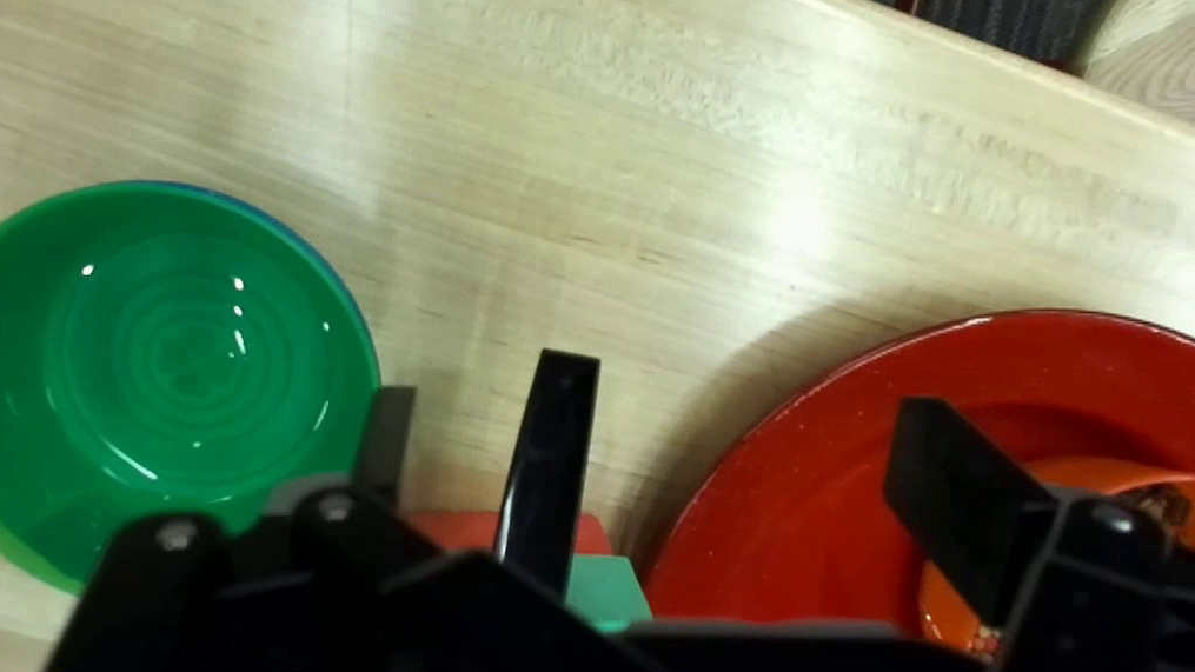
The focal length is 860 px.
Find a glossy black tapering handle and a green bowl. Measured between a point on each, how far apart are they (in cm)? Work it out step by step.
Glossy black tapering handle: pixel (548, 471), depth ≈ 22.6 cm
Green bowl: pixel (150, 361), depth ≈ 27.0 cm
Offset in the image plane ≈ 12.5 cm
Depth offset = 27.0 - 22.6 = 4.4 cm
Distance = √(offset in the image plane² + depth offset²) = √(12.5² + 4.4²) = 13.3 cm
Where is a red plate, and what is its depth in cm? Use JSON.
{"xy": [1076, 383], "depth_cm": 28.6}
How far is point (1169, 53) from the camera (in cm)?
59.9
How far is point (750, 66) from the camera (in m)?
0.271
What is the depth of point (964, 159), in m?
0.283
